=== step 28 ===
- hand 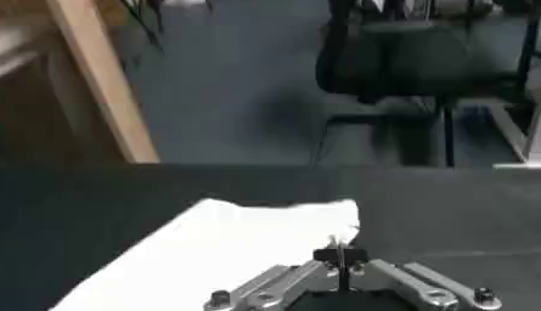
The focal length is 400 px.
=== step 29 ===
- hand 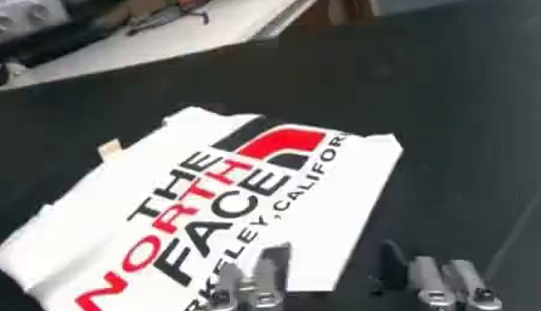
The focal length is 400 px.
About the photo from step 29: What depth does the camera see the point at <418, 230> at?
The camera is separated from the point at <418, 230> by 0.7 ft.
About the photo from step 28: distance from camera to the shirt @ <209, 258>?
The distance from the camera to the shirt @ <209, 258> is 0.9 ft.
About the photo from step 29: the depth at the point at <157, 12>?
The picture puts the point at <157, 12> at a depth of 4.9 ft.
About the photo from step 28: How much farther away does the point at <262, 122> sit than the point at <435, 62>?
How much farther the point at <262, 122> is than the point at <435, 62> from the camera: 2.8 ft.
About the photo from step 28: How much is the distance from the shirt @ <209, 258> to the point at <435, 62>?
The distance from the shirt @ <209, 258> to the point at <435, 62> is 4.1 ft.
